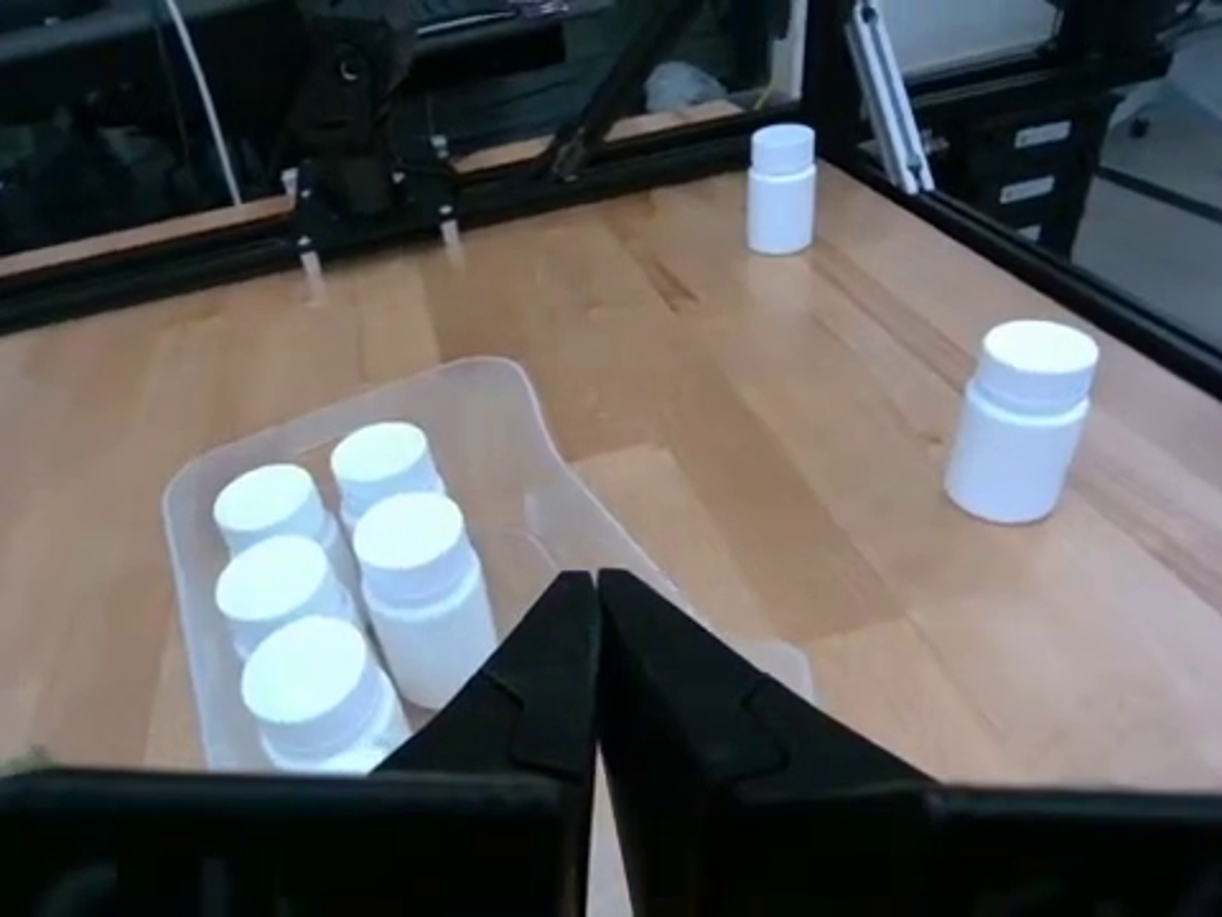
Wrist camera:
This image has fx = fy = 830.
From end to end, how long is the bottle located at (1024, 416) (centimetres)?
Answer: Roughly 7.7 cm at its longest.
From where this photo was taken, how far away is the bottle located at (1024, 416) (centimetres)?
Answer: That's 29.3 cm.
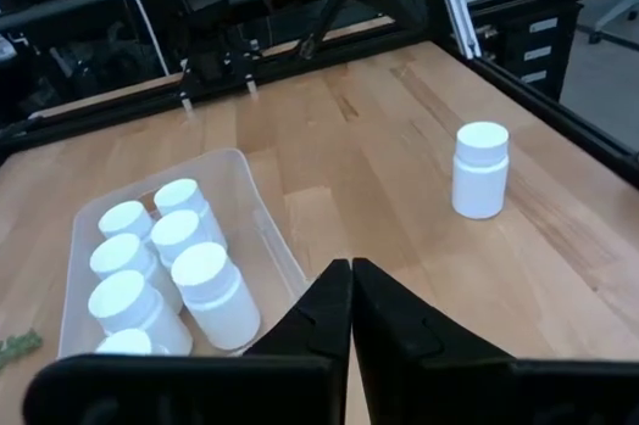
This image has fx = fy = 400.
From where this photo was taken, how far away is the bottle located at (481, 158) (centimetres)?
Answer: That's 28.9 cm.
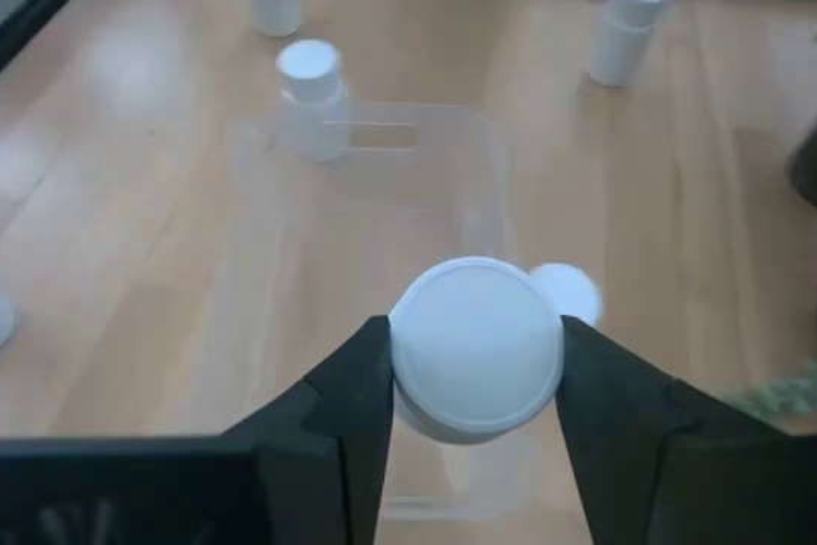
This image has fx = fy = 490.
From where this photo was taken, how far away is the bottle located at (307, 62) (centimetres)?
Answer: That's 29.0 cm.
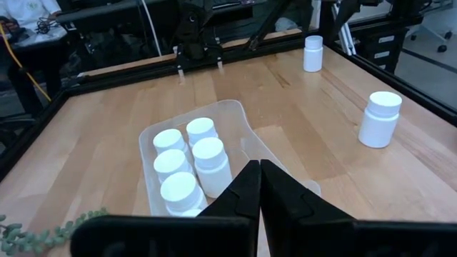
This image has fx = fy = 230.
From where this photo was taken, how far away is the bottle located at (381, 115) (centimetres)?
Answer: That's 29.2 cm.
